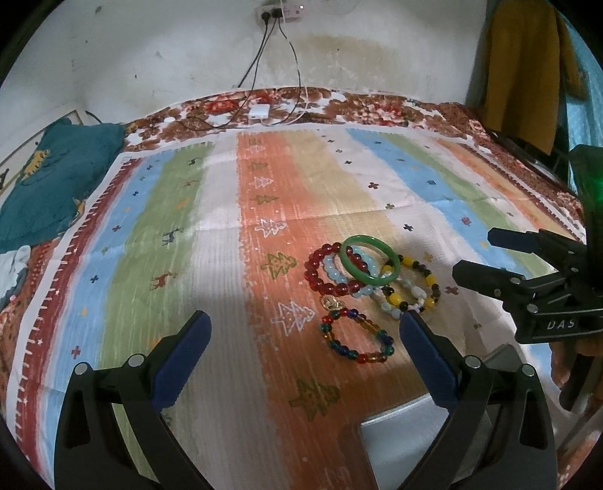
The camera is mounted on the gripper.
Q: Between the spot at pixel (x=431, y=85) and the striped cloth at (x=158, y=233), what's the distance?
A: approximately 133.6 centimetres
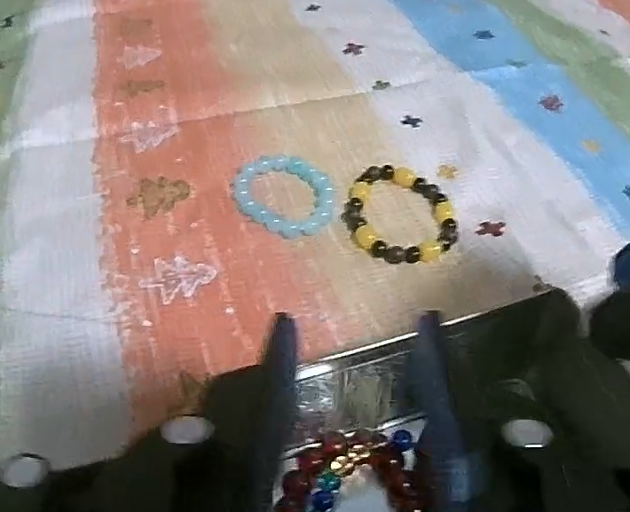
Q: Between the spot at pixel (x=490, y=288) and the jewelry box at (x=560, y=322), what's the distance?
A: approximately 8.5 centimetres
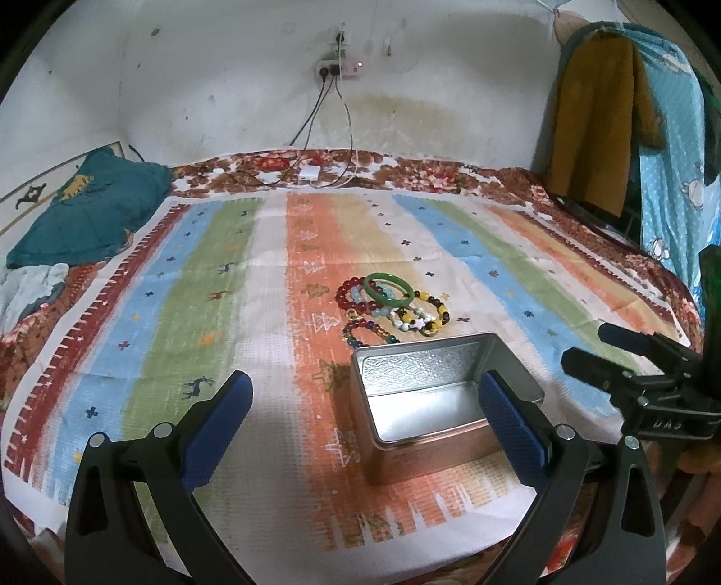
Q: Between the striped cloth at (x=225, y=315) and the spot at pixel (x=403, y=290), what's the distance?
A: approximately 25.8 centimetres
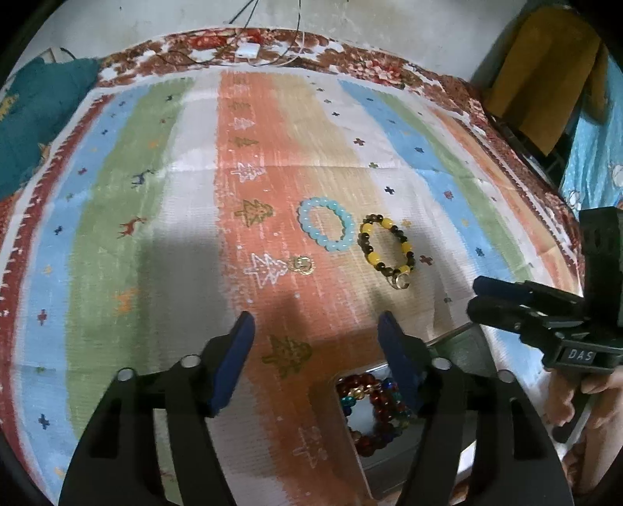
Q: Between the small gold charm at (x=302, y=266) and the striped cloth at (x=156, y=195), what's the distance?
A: approximately 19.2 centimetres
